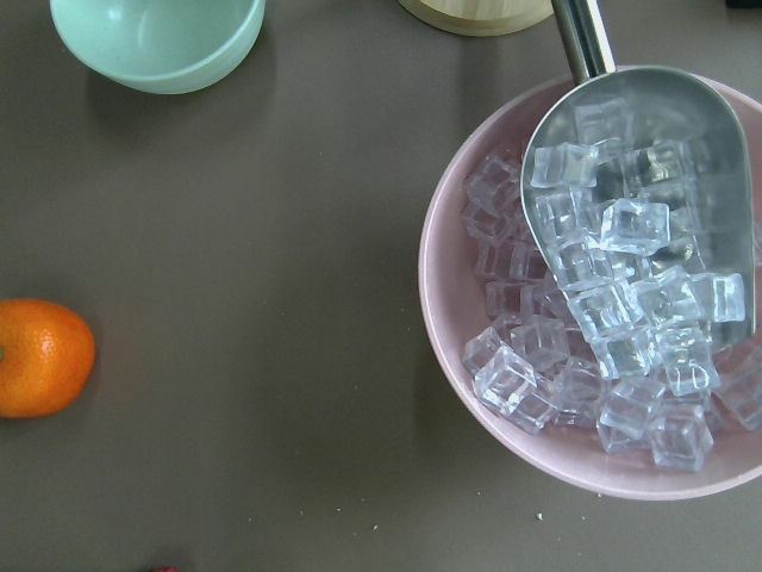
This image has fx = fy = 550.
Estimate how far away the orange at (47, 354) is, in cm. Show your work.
Actual span ≈ 6.8 cm
Endpoints: (47, 302), (47, 414)
Span in pixels = 414 − 302 = 112 px
Distance = focal length × actual span / span in pixels = 550 × 6.8 / 112 = 33.4 cm
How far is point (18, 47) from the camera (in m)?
0.403
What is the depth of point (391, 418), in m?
0.345
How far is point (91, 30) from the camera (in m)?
0.357
